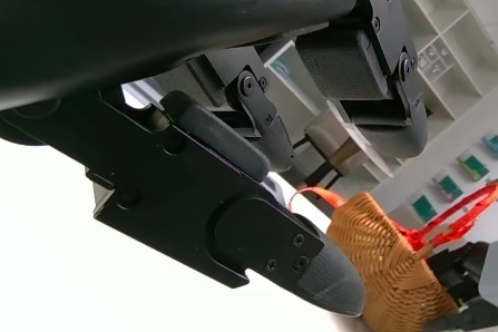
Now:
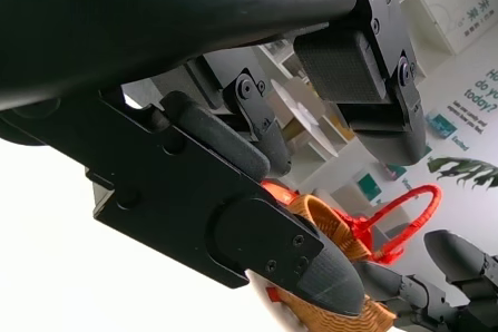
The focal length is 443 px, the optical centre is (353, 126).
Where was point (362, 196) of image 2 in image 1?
[417, 218]
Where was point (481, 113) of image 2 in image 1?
out of view
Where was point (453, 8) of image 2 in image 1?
out of view
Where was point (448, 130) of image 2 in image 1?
out of view
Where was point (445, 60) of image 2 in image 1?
out of view
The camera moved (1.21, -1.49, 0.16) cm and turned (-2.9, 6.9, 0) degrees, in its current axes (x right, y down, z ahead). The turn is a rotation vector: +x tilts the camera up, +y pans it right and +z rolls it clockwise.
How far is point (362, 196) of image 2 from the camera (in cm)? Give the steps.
Same point in image 1: (417, 218)
Lens distortion: small
Corrected for the turn = (417, 218) rotated by (2.9, -6.9, 0) degrees = (363, 194)
Shift in y = 194 - 196 = -2 px, too small to triangulate
Depth by eye ~ 365.9 cm
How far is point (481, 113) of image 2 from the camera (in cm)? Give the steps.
Same point in image 1: out of view, so can't triangulate
Depth by eye ~ 361.1 cm
